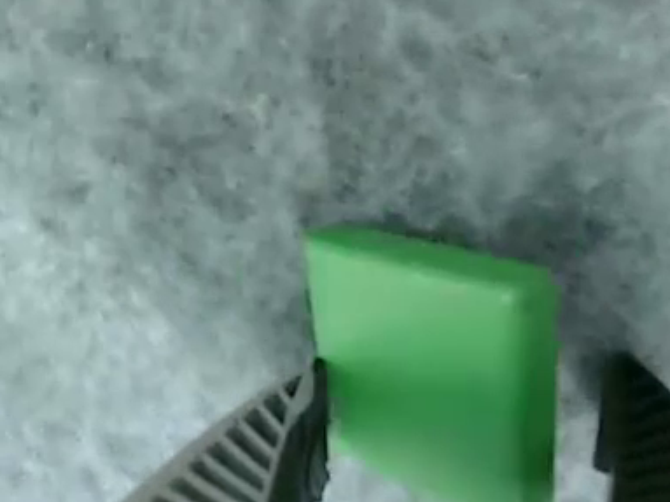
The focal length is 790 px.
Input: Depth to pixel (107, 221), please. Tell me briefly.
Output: 122 millimeters from the camera.
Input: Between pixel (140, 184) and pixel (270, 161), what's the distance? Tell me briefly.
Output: 20 millimeters or so.
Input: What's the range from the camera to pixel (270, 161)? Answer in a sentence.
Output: I'd estimate 115 millimeters.
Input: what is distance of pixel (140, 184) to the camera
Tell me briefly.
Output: Depth: 119 millimeters.
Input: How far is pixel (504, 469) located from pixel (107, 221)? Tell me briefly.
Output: approx 69 millimeters
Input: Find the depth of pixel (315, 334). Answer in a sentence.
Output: Pixel (315, 334) sits about 124 millimeters away.
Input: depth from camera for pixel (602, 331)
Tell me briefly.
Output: Maybe 118 millimeters.
